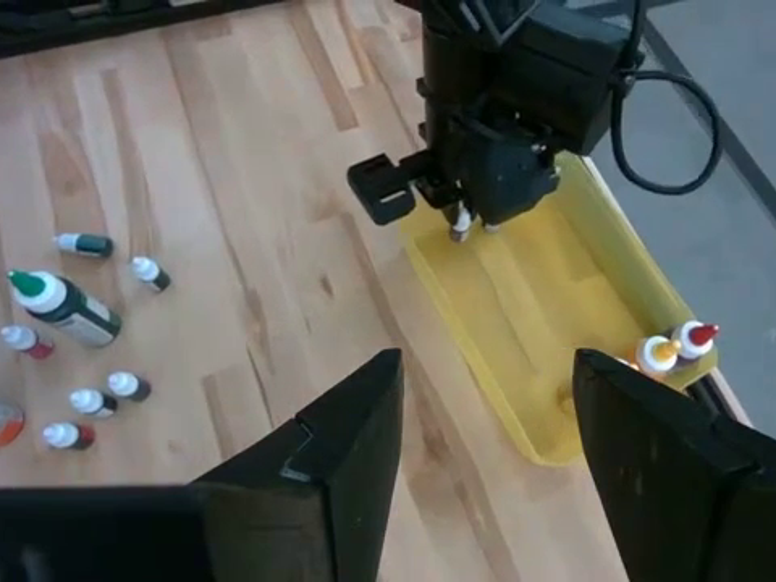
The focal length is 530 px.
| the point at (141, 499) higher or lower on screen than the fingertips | Lower. |
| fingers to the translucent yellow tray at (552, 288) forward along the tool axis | 39.2 centimeters. |
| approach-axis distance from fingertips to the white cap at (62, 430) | 22.9 centimeters. |
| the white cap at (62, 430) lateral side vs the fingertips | Left. |
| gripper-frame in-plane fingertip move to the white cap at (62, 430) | Left: 29.9 centimeters / down: 18.1 centimeters. |
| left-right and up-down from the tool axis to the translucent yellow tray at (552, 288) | Right: 9.0 centimeters / down: 12.9 centimeters. |
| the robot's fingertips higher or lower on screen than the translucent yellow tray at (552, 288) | Lower. |
